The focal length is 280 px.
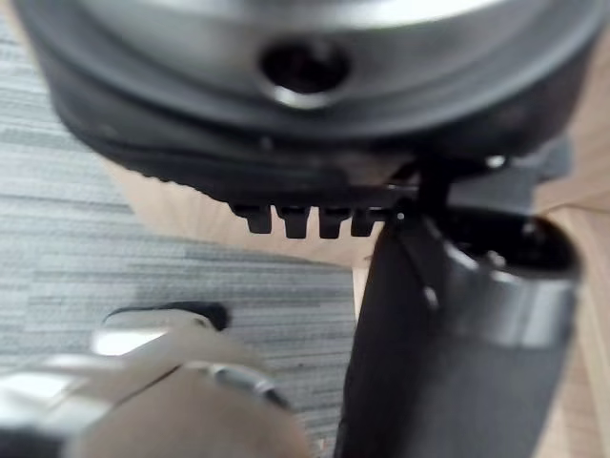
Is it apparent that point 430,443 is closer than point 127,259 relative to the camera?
Yes

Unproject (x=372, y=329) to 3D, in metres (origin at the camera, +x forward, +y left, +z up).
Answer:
(0.067, -0.013, -0.020)

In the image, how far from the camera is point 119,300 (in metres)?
0.526

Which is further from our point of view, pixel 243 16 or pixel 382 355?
pixel 382 355

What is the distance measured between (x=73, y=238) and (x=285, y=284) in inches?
15.98

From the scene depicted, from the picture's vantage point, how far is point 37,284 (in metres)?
0.491

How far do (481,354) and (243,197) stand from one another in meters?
0.062

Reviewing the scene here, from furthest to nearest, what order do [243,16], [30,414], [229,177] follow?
[30,414] > [229,177] > [243,16]

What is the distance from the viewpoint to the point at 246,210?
0.101 m

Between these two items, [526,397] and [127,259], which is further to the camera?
[127,259]

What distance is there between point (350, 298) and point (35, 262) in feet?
2.009

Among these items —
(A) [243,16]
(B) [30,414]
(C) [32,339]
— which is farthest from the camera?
(C) [32,339]

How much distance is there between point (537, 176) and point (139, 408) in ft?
0.478

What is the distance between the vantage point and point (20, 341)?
0.467 meters

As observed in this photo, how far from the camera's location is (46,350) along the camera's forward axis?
18.75 inches

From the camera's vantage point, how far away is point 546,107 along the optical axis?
0.046 meters

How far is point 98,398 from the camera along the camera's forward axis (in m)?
0.115

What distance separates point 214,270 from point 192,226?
11.9cm

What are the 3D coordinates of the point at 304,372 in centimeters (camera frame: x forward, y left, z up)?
(61.3, 2.8, -27.2)

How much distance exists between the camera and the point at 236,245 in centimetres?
60.1

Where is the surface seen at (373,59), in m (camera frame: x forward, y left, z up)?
(0.043, -0.008, 0.028)

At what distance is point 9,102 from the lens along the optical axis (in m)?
0.531
